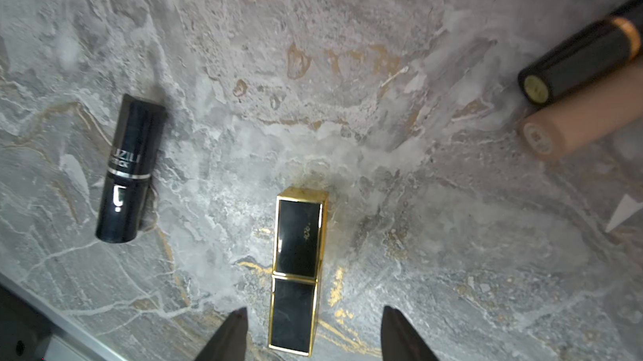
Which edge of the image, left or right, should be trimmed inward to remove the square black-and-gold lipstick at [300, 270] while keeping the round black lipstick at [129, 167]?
Right
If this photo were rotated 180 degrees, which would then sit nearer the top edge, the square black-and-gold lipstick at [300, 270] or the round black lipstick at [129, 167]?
The square black-and-gold lipstick
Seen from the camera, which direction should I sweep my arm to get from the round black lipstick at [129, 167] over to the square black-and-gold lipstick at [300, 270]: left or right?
Right
